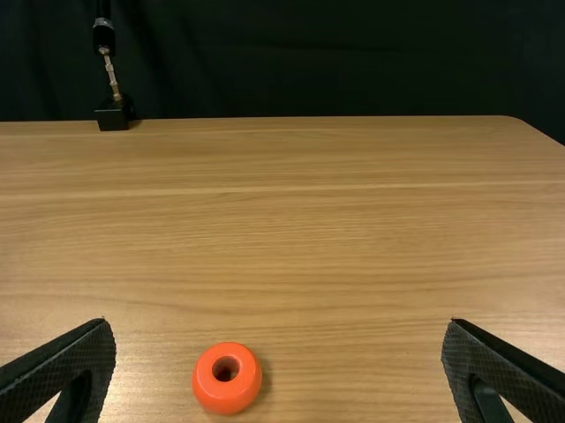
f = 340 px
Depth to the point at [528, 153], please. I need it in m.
0.495 meters
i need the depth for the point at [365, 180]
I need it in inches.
17.1 inches
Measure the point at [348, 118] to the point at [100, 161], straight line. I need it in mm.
402 millimeters
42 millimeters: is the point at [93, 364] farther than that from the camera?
Yes
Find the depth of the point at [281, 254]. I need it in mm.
327 millimeters
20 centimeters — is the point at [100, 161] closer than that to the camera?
No
